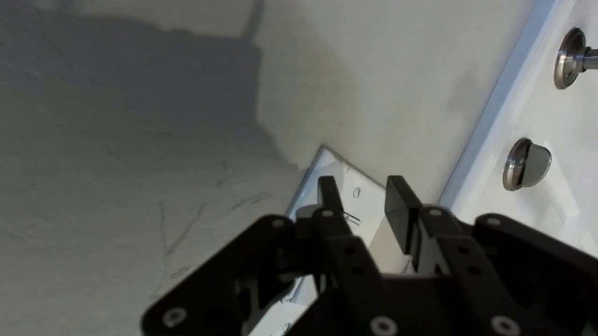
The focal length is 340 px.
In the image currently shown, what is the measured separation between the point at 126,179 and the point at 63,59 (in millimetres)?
51

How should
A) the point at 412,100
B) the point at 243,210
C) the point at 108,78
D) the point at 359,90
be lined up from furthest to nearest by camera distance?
the point at 412,100 > the point at 359,90 > the point at 243,210 > the point at 108,78

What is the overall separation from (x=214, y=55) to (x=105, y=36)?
0.04m

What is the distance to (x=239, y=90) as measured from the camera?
0.548 ft

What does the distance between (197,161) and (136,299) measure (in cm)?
7.1

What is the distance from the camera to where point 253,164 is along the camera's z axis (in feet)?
0.59

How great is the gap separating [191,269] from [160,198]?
0.04m

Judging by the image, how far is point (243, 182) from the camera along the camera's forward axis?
18.0 centimetres

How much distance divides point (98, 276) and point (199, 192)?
0.183 ft

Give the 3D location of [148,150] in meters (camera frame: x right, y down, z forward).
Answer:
(-0.066, -0.008, 0.149)

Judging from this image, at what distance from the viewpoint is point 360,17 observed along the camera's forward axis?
200mm

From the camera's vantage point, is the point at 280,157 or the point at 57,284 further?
the point at 280,157

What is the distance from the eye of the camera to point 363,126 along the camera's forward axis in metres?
0.22

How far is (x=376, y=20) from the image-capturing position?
0.21 metres

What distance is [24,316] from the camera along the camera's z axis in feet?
0.45

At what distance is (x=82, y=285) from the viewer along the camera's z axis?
147mm

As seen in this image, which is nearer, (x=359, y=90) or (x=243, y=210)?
(x=243, y=210)

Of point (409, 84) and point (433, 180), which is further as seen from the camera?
point (433, 180)

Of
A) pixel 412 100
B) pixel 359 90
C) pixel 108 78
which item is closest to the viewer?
pixel 108 78

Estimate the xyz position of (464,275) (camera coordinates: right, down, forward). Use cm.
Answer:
(4.2, 2.7, 8.7)

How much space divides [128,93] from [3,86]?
0.126 ft

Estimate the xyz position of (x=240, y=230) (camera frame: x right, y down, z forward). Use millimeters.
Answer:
(-33, 34, 186)

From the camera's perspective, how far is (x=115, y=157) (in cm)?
14.2
